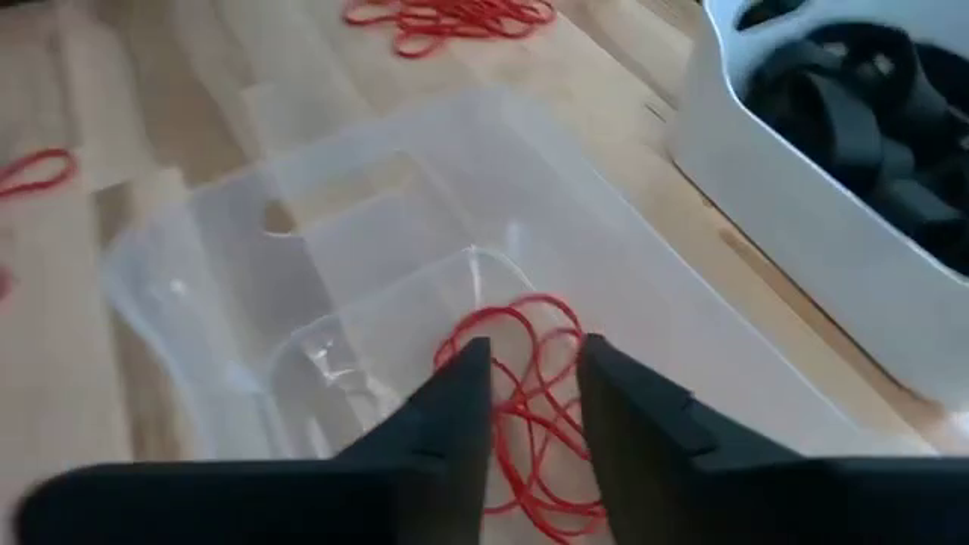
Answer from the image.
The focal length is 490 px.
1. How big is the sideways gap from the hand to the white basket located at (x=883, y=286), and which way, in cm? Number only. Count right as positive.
+13.7
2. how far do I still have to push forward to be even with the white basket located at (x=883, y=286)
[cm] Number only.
7.5
